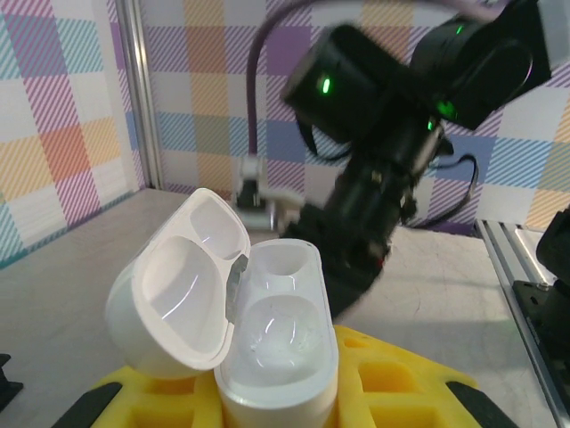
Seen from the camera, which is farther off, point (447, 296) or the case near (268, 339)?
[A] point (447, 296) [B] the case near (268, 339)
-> [A] point (447, 296)
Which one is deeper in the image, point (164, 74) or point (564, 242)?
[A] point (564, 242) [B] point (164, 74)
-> [B] point (164, 74)
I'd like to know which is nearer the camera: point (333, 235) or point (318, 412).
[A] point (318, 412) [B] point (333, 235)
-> [A] point (318, 412)
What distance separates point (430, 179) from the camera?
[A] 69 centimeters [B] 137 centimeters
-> [A] 69 centimeters
